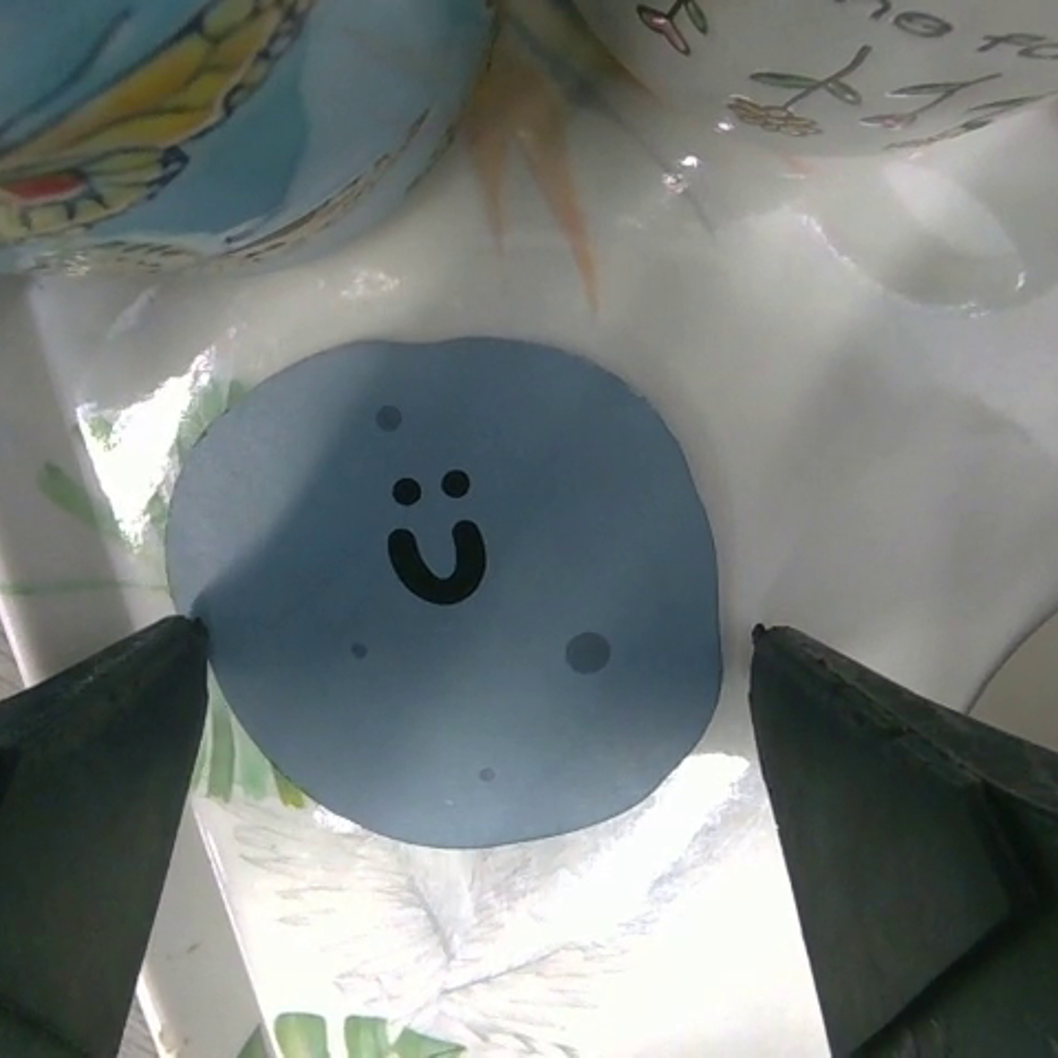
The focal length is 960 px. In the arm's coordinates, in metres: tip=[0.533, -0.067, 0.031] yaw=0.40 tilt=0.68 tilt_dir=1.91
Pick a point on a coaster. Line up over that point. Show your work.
Coaster: at (441, 560)
Spot straight below the gripper: (475, 644)
Offset right in the image ≈ -0.005 m
Offset up in the image ≈ 0.014 m
Image right, in the arm's axes = (cos(yaw), sin(yaw)) = (cos(0.40), sin(0.40)) = (0.921, 0.389)
Image up, in the arm's axes = (-sin(yaw), cos(yaw)) = (-0.389, 0.921)
Move = offset right × image right + offset up × image up = -0.005 × (0.921, 0.389) + 0.014 × (-0.389, 0.921) = (-0.010, 0.011) m
Goal = tip + move = (0.533, -0.067) + (-0.010, 0.011) = (0.523, -0.056) m
Distance to move = √((-0.010)² + 0.011²) = 0.015 m
Lined up before the move (within 0.02 m)? 0.015 < 0.02, so yes
